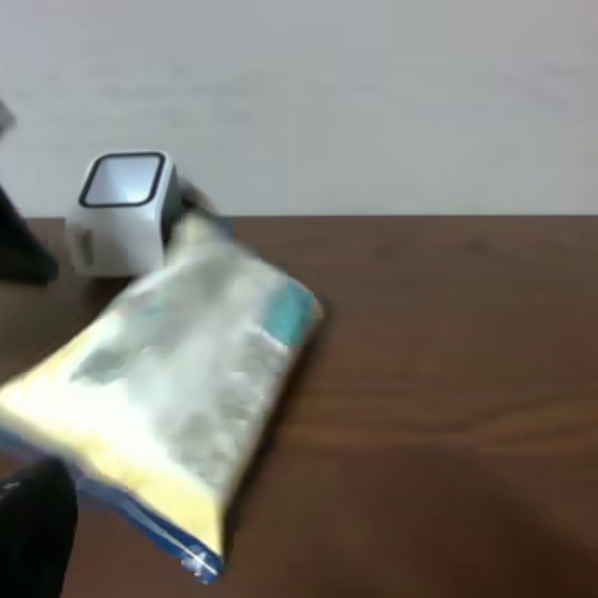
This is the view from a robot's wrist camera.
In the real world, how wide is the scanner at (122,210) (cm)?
10.2 centimeters
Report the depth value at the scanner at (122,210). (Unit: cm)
48.2 centimeters
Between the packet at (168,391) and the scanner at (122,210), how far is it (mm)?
273 millimeters
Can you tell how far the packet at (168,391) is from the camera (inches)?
10.5 inches
